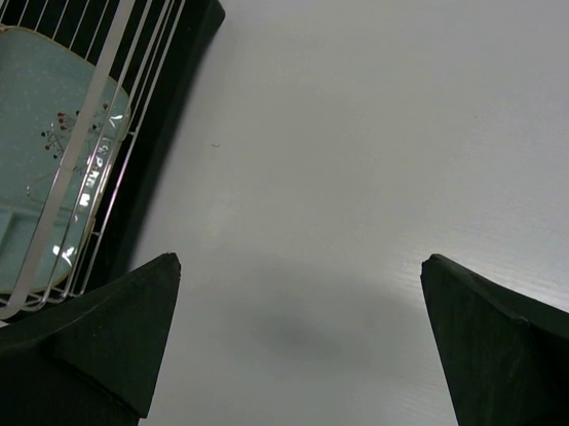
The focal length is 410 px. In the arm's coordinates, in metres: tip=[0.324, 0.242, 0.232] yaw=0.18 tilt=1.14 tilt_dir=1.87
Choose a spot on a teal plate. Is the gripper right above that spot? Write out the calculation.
Teal plate: pixel (29, 85)
Spot straight below the gripper: (367, 293)
Offset right in the image ≈ -0.266 m
Offset up in the image ≈ 0.172 m
Image right, in the arm's axes = (cos(yaw), sin(yaw)) = (cos(0.18), sin(0.18)) = (0.984, 0.179)
Image up, in the arm's axes = (-sin(yaw), cos(yaw)) = (-0.179, 0.984)
Move = offset right · image right + offset up · image up = -0.266 · (0.984, 0.179) + 0.172 · (-0.179, 0.984) = (-0.293, 0.122) m
Target = tip + move = (0.324, 0.242) + (-0.293, 0.122) = (0.031, 0.364) m
Distance to move = √((-0.293)² + 0.122²) = 0.317 m
Lined up (within 0.02 m)? 0.317 ≥ 0.02, so no
